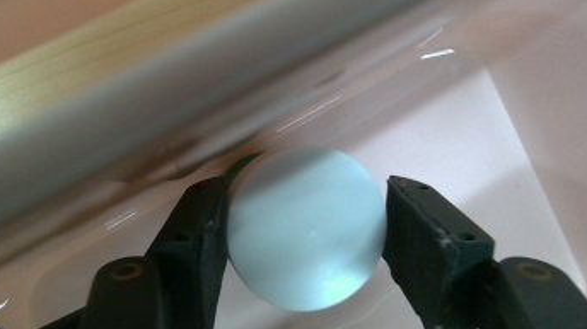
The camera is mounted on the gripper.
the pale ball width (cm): 3.2
